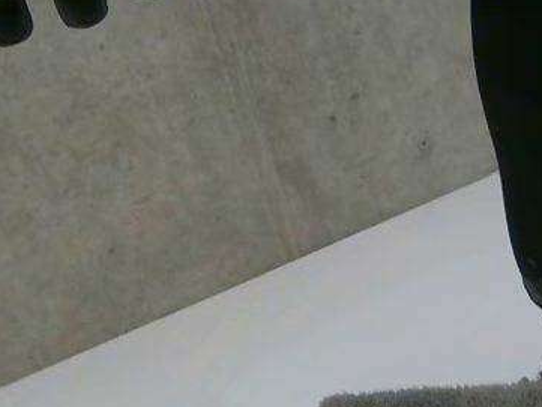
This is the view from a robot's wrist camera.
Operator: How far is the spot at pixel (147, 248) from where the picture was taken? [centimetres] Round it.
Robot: 69 centimetres.
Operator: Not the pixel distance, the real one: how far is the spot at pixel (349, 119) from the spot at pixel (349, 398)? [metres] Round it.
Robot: 0.51 metres.
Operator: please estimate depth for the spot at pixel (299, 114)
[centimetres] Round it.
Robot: 73 centimetres.
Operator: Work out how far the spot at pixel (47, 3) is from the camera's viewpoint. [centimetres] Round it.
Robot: 62 centimetres.
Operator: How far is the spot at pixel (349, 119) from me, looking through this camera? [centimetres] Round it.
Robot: 75 centimetres.
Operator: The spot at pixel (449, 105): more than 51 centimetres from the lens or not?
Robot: Yes.
